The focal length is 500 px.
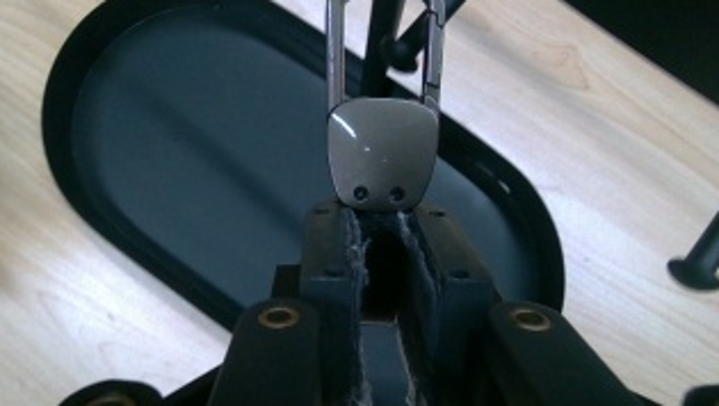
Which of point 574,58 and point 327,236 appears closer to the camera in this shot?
point 327,236

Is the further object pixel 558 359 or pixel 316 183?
pixel 316 183

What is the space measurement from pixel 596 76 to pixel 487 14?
0.243 ft

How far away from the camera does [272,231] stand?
0.277m

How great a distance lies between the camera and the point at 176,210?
27.6 cm

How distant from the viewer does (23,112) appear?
0.280 metres

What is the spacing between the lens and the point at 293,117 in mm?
285

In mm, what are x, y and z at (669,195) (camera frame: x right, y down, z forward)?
(178, -4, 294)

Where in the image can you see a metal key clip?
[382,96]

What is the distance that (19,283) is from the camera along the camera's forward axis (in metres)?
0.268

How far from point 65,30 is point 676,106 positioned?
36.3 centimetres

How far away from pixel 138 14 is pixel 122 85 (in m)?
0.041

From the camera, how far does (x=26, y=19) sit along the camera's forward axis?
0.287 meters

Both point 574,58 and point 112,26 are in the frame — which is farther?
point 574,58

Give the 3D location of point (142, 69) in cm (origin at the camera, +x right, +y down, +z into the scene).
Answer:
(-12.7, -7.8, 28.5)

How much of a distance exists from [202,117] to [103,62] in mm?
66

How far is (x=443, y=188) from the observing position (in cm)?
28.5

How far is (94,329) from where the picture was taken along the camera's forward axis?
26.7 centimetres
